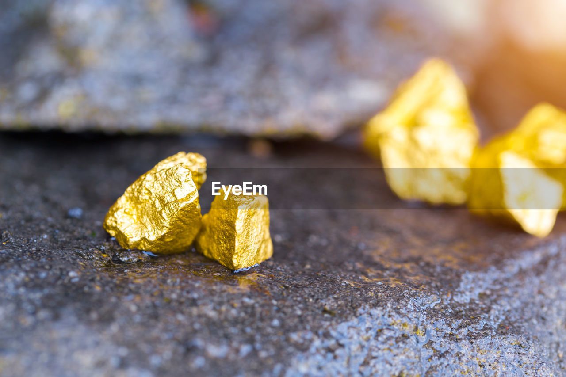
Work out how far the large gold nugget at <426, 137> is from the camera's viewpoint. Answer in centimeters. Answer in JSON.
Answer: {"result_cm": 8.5}
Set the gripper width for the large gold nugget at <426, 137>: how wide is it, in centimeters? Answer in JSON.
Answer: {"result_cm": 2.1}
